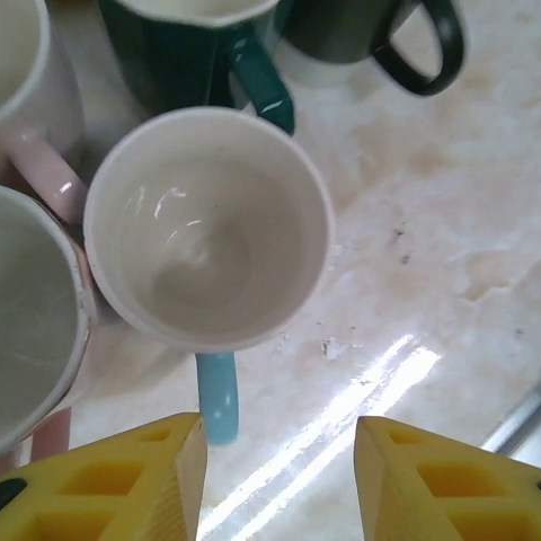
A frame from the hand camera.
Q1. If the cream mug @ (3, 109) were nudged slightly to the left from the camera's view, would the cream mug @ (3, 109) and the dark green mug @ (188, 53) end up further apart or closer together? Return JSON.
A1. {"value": "further apart"}

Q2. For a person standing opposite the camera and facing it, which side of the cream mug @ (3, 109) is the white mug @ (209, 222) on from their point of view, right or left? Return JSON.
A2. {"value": "left"}

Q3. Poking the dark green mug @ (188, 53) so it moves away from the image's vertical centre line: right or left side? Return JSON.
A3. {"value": "right"}

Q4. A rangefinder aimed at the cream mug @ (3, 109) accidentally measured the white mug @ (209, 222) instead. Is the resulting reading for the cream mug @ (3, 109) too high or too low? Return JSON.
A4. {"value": "too high"}

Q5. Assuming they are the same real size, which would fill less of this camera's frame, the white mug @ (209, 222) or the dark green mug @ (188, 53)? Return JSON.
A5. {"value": "the white mug"}

